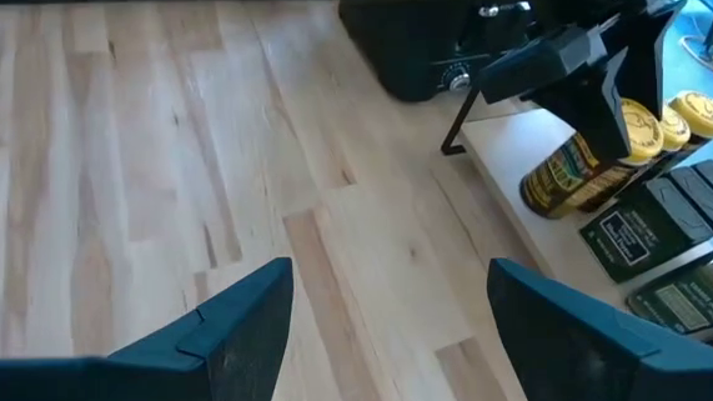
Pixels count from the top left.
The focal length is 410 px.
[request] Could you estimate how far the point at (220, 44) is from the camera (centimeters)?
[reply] 50.7
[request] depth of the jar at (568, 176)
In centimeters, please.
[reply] 34.7
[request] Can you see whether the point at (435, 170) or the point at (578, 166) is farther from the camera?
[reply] point at (435, 170)
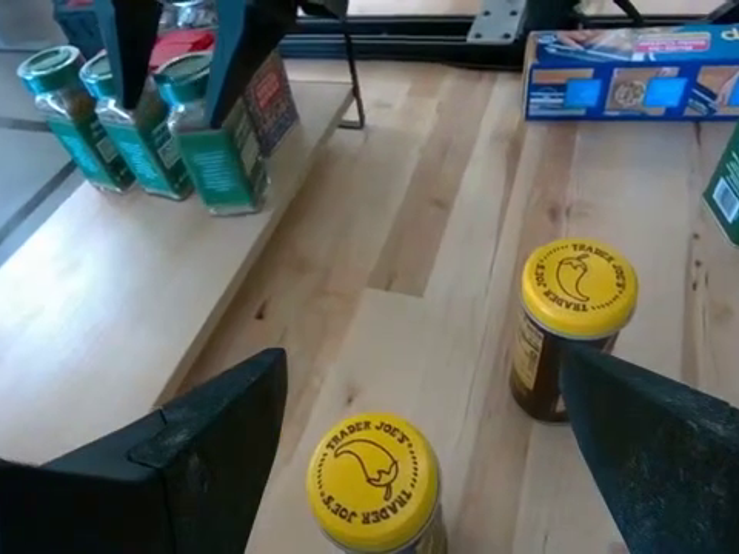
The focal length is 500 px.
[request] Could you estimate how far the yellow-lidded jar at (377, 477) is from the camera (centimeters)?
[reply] 17.5
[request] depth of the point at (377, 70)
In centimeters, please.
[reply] 59.0
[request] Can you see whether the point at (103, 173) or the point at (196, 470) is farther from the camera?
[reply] point at (103, 173)
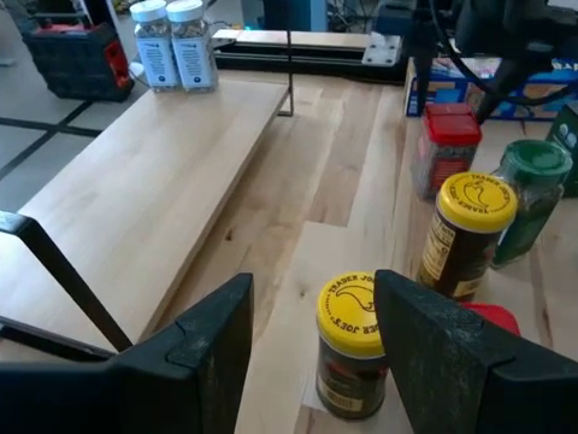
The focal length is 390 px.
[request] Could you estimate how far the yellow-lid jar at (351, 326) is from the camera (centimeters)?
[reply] 20.2
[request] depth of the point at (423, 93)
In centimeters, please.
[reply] 38.1
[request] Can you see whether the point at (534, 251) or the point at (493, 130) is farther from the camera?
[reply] point at (493, 130)
